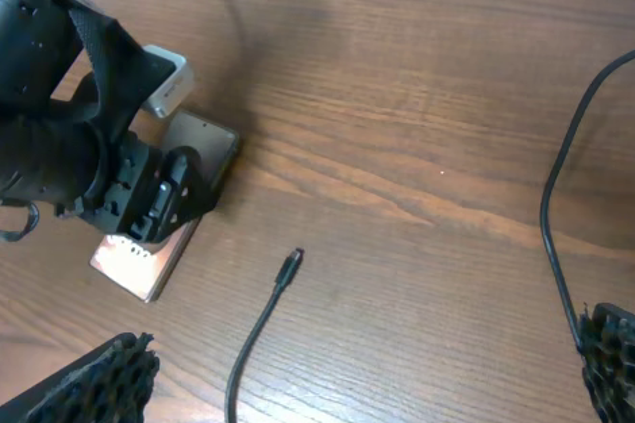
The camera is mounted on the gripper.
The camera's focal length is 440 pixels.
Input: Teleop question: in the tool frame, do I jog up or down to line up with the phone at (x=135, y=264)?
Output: The gripper should go down.
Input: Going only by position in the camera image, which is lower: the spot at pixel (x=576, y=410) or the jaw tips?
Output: In the camera image, the spot at pixel (x=576, y=410) appears lower than the jaw tips.
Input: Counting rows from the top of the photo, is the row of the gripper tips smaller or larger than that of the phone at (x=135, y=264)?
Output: The row number is larger for the gripper tips.
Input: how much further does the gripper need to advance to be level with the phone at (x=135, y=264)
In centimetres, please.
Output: Around 23.8 centimetres forward.
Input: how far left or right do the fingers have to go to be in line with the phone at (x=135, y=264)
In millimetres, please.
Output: Looks like 182 millimetres left.
